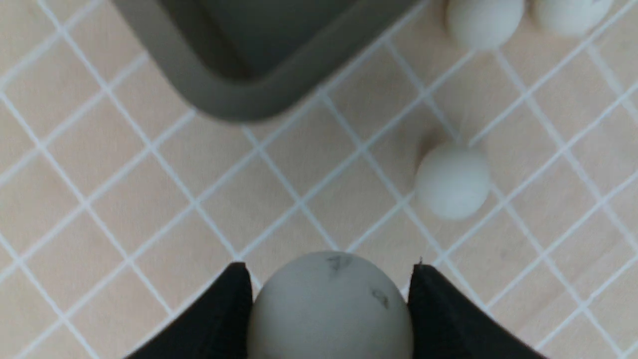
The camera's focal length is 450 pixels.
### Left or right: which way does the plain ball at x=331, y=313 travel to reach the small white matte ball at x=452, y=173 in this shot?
right

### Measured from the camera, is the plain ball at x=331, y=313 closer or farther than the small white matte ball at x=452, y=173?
closer

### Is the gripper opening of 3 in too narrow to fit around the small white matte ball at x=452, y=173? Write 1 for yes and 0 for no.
0

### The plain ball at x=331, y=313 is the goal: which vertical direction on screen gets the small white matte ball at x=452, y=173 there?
down

